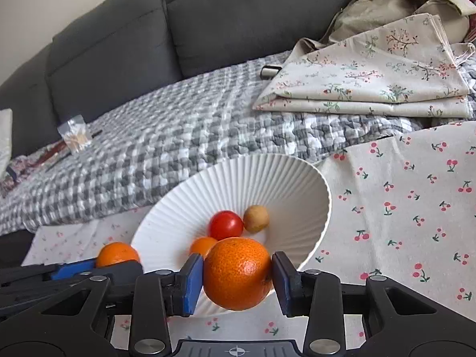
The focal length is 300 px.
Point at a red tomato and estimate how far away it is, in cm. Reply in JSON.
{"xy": [225, 225], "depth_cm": 30.0}
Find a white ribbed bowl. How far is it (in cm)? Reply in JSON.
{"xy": [278, 182], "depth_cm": 32.8}
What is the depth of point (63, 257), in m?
0.431
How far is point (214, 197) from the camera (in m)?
0.361
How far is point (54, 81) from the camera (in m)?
1.006
